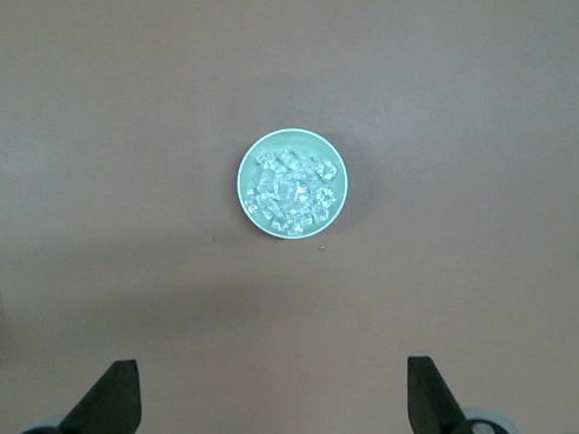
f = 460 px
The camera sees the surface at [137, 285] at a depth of 62.2 centimeters.
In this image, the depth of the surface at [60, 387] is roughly 63.9 centimeters.
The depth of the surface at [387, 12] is 58.0 centimeters.
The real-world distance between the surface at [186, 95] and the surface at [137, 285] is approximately 26.1 centimeters.
